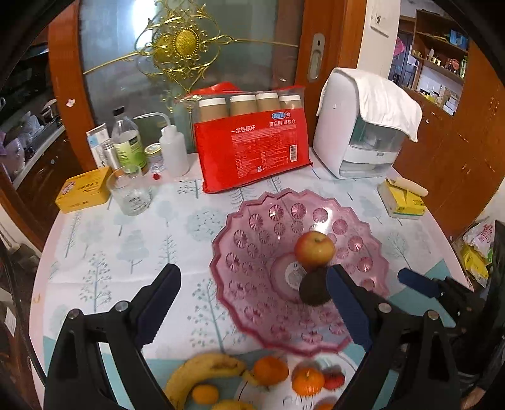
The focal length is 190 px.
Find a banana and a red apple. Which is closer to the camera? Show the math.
Banana: at (204, 366), depth ≈ 18.6 cm
Red apple: at (314, 249), depth ≈ 28.6 cm
Compare the depths: 18.6 < 28.6
Closer: banana
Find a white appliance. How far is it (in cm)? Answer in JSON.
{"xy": [367, 115], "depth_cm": 31.0}
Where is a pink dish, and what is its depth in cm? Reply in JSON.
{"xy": [255, 268], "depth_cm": 30.1}
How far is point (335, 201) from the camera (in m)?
0.339
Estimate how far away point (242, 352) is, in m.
0.227
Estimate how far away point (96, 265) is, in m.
0.286
